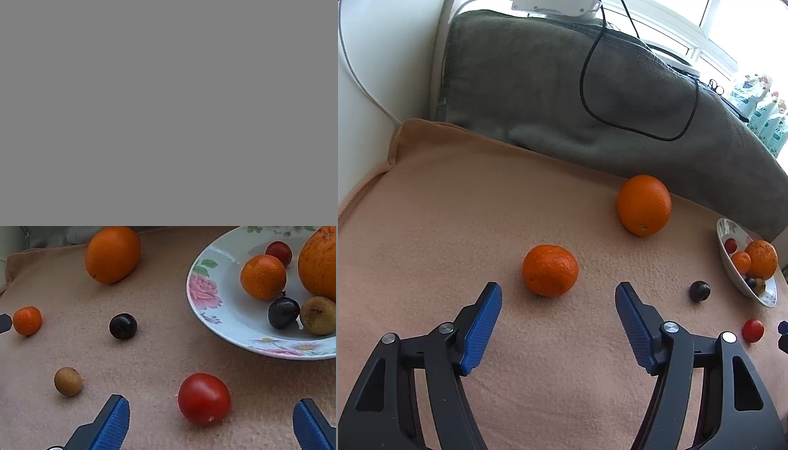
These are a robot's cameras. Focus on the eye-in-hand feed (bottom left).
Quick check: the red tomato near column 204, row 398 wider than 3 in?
no
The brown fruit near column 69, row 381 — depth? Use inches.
7.7 in
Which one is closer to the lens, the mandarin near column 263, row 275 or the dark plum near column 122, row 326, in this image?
the mandarin
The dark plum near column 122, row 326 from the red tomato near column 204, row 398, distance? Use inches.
4.5 in
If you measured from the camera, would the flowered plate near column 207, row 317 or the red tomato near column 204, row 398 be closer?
the red tomato
